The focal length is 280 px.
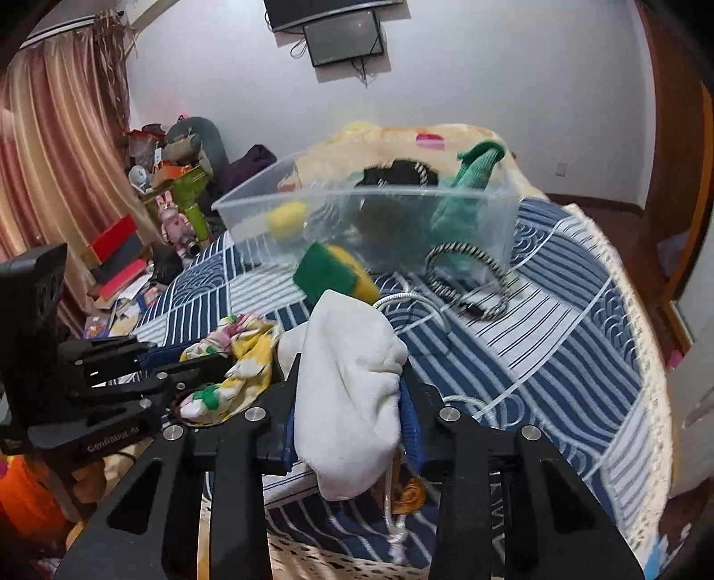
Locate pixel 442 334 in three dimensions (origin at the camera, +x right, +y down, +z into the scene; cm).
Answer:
(5.6, 2.3, 15.9)

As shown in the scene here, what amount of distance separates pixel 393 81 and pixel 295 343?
1560mm

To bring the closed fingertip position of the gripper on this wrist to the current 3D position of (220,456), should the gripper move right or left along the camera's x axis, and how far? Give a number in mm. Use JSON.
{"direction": "left", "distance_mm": 36}

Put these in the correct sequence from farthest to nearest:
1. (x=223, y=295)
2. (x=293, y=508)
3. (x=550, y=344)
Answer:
1. (x=223, y=295)
2. (x=550, y=344)
3. (x=293, y=508)

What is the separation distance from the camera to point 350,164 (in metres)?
0.687

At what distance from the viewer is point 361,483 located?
0.243 feet

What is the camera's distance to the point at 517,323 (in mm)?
151

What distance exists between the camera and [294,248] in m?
0.227

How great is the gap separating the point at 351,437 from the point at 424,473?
26 millimetres

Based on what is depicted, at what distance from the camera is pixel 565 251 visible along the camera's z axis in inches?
6.98

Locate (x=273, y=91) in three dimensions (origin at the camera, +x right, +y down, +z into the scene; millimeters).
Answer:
(-444, -1205, 1248)

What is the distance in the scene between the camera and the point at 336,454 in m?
0.074

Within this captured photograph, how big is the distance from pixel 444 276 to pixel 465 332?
53mm

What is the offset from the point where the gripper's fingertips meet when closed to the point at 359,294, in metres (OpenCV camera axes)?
(0.005, -0.038, 0.031)

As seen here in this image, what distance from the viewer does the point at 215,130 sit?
1385 mm

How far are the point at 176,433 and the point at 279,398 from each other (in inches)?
1.49

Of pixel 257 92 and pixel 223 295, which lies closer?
pixel 223 295

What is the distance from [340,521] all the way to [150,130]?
2216 mm

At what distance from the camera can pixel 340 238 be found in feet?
0.667

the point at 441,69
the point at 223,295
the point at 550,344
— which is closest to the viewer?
the point at 550,344

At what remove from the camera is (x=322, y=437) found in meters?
0.078

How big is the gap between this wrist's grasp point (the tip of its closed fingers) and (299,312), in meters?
0.087

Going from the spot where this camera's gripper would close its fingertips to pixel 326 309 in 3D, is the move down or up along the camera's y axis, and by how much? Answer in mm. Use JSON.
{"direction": "up", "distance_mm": 31}

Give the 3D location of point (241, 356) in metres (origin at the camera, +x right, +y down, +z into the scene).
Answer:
(-0.065, 0.036, 0.156)

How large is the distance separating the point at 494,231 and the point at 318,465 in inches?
6.18

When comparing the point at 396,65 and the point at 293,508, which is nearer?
the point at 293,508

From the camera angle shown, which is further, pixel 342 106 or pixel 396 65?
pixel 342 106
